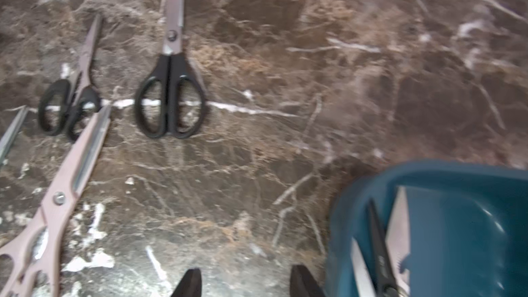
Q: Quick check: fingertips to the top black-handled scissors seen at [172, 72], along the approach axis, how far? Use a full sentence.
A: Looking down the gripper's axis, the fingertips are behind the top black-handled scissors seen at [172, 72] by 15 cm.
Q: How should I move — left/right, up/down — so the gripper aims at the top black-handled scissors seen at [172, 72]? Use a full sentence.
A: The alignment correction needed for the top black-handled scissors seen at [172, 72] in the end effector's frame is 6 cm left and 6 cm up.
